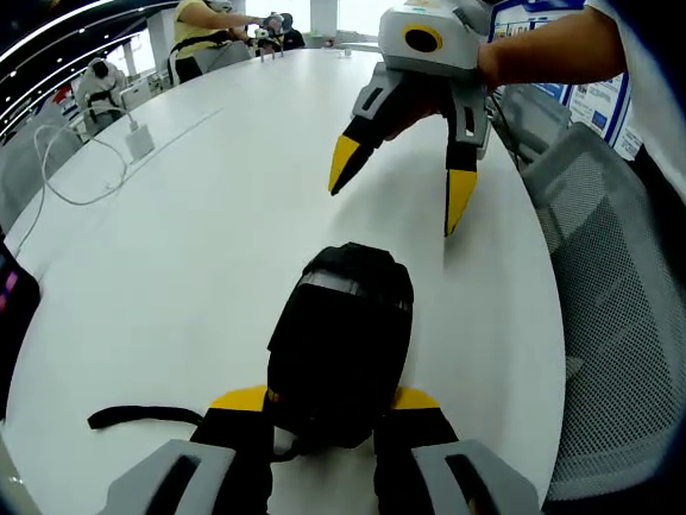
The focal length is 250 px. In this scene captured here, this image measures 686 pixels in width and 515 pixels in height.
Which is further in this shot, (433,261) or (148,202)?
(148,202)

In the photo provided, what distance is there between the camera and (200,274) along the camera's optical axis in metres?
0.18

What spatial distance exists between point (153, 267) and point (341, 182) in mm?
188

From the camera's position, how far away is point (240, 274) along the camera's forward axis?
0.19 metres

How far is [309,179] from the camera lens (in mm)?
264

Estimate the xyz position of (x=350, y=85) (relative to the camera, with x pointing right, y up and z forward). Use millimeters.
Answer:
(23, 457, 554)

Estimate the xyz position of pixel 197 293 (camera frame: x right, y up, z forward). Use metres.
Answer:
(-0.113, -0.027, 0.173)

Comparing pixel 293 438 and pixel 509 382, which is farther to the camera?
pixel 509 382

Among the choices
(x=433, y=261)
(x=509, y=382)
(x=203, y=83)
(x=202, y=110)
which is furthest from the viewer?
(x=203, y=83)

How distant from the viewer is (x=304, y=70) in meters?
0.70

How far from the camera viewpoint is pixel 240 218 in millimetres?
224

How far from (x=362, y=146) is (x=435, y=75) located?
9.0cm

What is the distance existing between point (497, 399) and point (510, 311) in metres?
0.08

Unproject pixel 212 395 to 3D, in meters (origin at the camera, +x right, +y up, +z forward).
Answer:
(-0.084, -0.088, 0.128)

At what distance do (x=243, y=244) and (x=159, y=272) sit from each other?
0.08m

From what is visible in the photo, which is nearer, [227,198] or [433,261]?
[433,261]

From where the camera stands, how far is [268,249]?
0.664 ft

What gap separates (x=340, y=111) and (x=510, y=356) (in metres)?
0.45

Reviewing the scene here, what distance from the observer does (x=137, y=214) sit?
0.742 feet

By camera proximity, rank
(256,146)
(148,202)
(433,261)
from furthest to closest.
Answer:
(256,146) → (148,202) → (433,261)

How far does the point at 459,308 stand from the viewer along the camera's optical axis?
0.585 feet

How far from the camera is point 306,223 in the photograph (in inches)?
8.77

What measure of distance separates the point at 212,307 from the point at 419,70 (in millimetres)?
242
